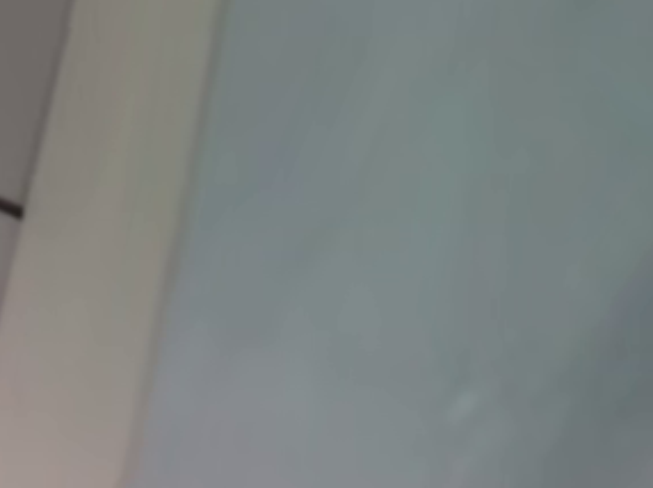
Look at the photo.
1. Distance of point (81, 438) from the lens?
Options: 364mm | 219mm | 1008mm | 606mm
364mm
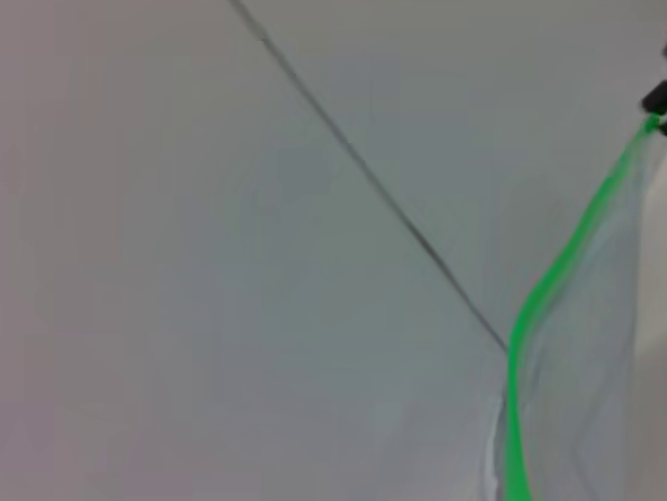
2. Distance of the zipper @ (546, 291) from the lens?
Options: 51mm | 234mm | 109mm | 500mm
500mm
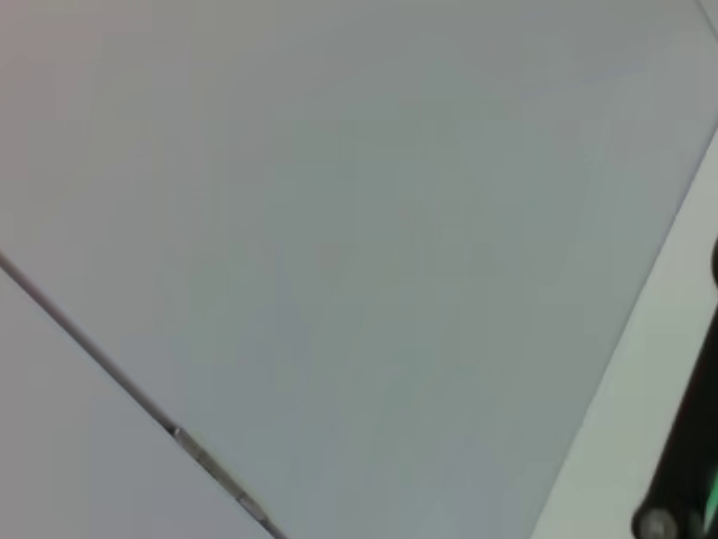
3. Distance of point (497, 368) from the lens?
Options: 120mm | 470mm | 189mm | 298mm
470mm
